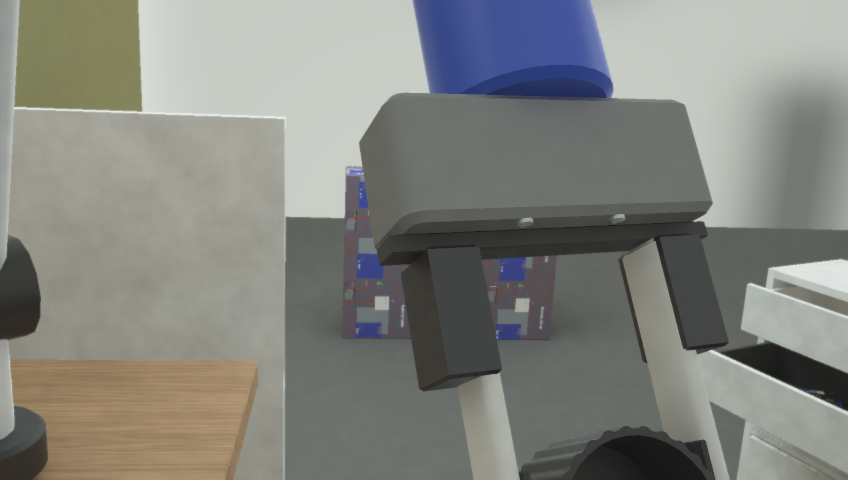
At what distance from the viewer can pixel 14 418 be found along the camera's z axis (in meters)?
0.630

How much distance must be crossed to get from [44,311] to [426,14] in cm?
95.4

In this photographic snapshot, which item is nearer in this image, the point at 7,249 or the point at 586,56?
the point at 586,56

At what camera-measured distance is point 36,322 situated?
60.2 centimetres

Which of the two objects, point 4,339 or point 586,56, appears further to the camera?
point 4,339

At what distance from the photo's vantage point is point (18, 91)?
4.509m

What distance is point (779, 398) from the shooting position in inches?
60.05

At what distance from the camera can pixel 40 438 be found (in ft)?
2.024

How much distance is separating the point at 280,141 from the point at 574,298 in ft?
9.189

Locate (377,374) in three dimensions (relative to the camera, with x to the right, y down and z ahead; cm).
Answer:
(-15.8, 45.8, 272.7)

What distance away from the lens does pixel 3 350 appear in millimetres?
598

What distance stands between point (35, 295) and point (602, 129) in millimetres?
482

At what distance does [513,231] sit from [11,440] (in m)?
0.510

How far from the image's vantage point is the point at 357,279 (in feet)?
9.809

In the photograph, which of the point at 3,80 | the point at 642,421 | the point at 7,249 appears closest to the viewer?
the point at 3,80

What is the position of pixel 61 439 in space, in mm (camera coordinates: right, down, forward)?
(-307, 169, 678)

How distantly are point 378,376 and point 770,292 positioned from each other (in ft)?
4.597

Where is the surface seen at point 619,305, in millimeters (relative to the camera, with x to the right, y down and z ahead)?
(878, 294, 3599)

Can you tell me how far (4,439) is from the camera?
60.3 cm

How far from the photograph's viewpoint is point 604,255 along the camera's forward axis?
448.2cm

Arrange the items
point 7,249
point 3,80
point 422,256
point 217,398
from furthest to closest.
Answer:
point 217,398
point 7,249
point 3,80
point 422,256

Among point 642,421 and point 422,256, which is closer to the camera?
point 422,256

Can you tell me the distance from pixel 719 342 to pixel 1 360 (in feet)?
1.750
